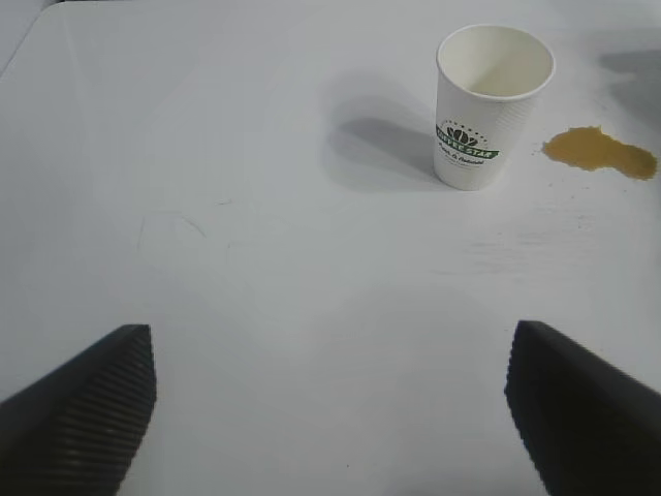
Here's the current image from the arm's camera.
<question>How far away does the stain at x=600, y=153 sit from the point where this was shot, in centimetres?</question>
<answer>That's 50.4 centimetres.</answer>
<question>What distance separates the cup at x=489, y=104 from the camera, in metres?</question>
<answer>That's 0.373 metres.</answer>
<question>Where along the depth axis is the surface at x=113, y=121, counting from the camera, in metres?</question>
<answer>Estimated at 0.544 metres.</answer>
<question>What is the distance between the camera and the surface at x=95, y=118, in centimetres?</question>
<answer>Estimated at 54.6 centimetres.</answer>
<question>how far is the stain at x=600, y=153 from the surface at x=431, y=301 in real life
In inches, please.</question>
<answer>Roughly 9.1 inches.</answer>
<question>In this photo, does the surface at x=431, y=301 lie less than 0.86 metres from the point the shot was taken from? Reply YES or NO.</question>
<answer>YES</answer>
